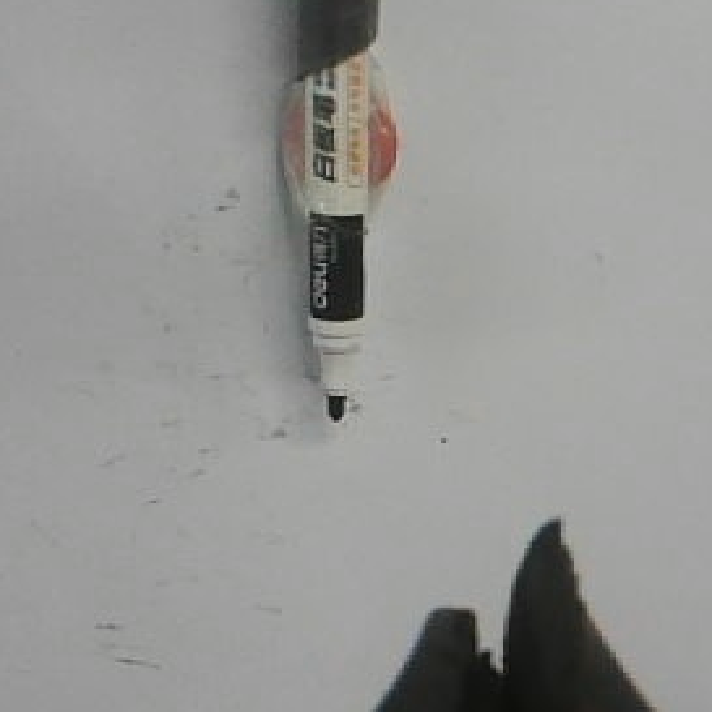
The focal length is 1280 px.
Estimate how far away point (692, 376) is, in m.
0.37
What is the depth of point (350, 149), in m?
0.32
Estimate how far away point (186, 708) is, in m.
0.40
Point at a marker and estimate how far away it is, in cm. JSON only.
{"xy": [340, 126], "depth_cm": 31.2}
